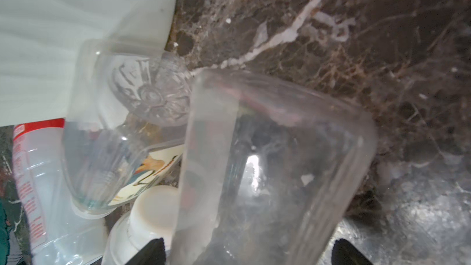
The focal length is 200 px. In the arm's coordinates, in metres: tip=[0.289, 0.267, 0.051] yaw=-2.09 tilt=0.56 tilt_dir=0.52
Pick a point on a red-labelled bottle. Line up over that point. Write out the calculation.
Red-labelled bottle: pixel (32, 190)
Spot straight below the gripper: (277, 205)
Gap right in the image ~ -0.208 m
Gap up in the image ~ -0.014 m (as if seen from straight overhead; perspective puts the point's pixel above the landing spot)
Image right, in the arm's axes = (cos(yaw), sin(yaw)) = (cos(-2.09), sin(-2.09)) = (-0.496, -0.868)
Image up, in the arm's axes = (-sin(yaw), cos(yaw)) = (0.868, -0.496)
Move = gap right * image right + gap up * image up = -0.208 * (-0.496, -0.868) + (-0.014) * (0.868, -0.496) = (0.091, 0.187) m
Goal = tip + move = (0.289, 0.267) + (0.091, 0.187) = (0.380, 0.454) m
Distance to move = sqrt(0.091**2 + 0.187**2) = 0.208 m
Already lined up (within 0.02 m)? 0.208 >= 0.02, so no
